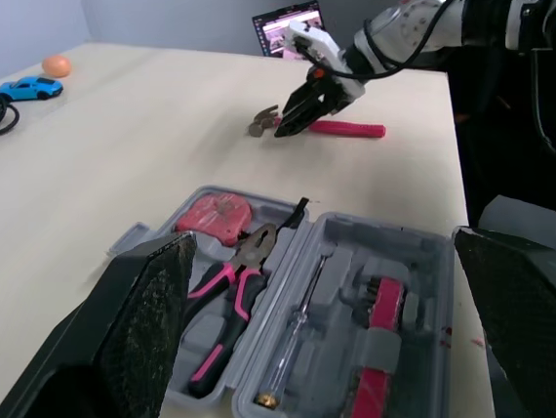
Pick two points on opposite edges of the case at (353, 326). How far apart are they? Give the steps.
True size: about 17.3 cm
Edges: (192, 321), (449, 330)
Size in pixels = sqrt((449 - 192)^2 + (330 - 321)^2) = 257 px
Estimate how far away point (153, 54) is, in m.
0.77
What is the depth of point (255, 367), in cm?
22.4
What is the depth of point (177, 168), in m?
0.43
